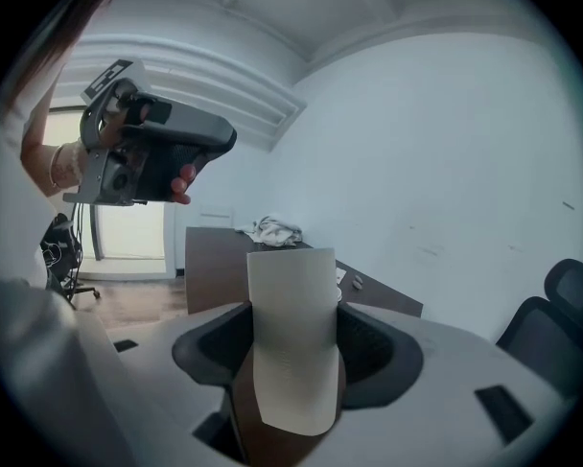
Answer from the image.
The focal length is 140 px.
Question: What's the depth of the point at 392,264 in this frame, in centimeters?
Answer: About 68.8 cm from the camera.

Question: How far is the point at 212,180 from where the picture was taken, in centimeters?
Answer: Close to 152.9 cm.

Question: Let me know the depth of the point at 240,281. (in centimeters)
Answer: I'd estimate 49.8 cm.

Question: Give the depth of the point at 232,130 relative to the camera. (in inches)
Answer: It's 4.4 in away.

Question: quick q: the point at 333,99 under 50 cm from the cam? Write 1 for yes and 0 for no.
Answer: 0

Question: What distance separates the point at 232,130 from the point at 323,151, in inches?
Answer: That's roughly 47.4 in.

